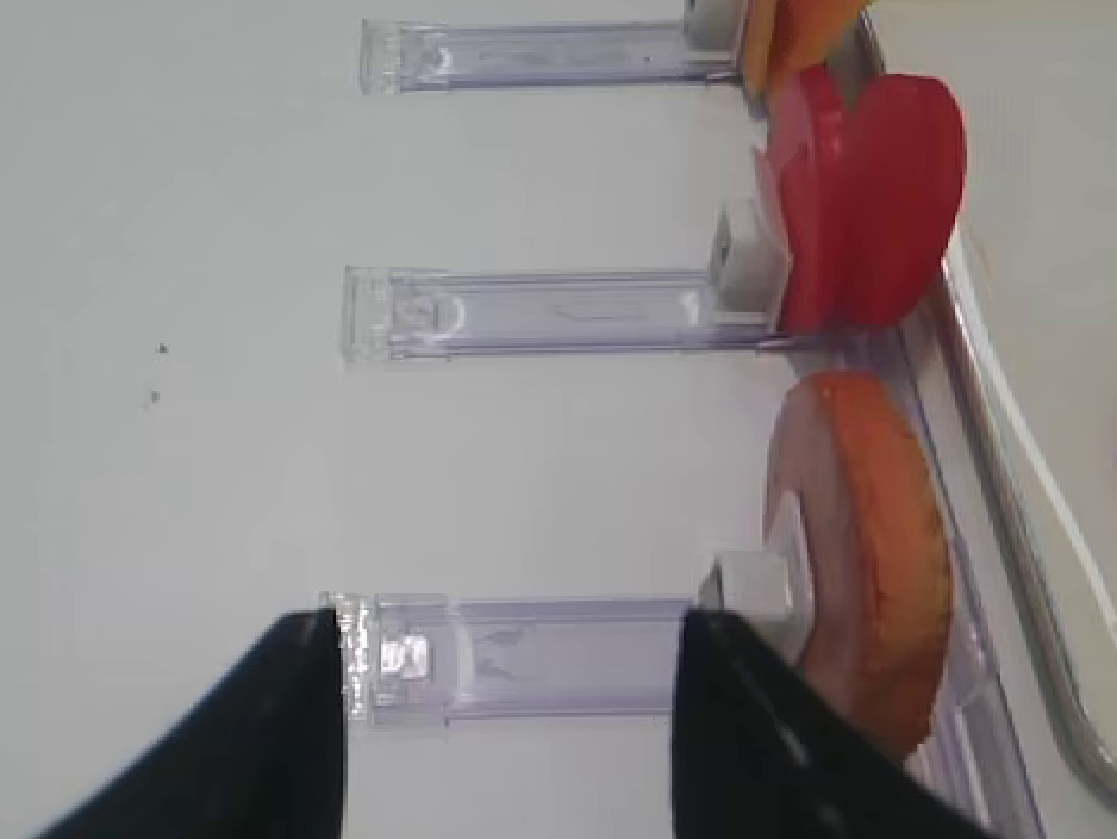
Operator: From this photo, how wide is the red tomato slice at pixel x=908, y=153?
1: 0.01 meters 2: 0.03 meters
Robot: 2: 0.03 meters
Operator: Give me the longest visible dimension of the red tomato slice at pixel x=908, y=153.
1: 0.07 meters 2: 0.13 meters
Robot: 1: 0.07 meters
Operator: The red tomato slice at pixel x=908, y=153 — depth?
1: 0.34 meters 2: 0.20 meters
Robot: 1: 0.34 meters
